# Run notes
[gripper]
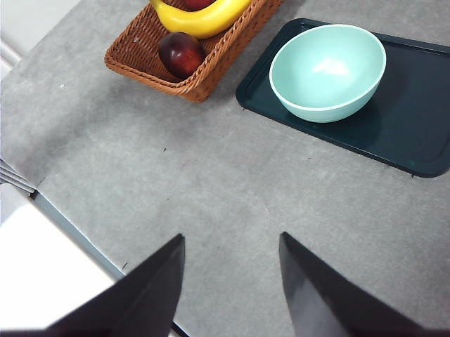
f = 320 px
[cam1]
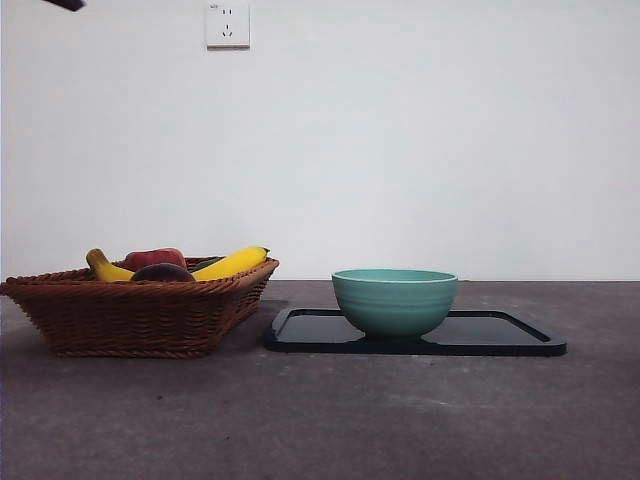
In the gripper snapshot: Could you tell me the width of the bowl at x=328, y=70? 0.121 metres
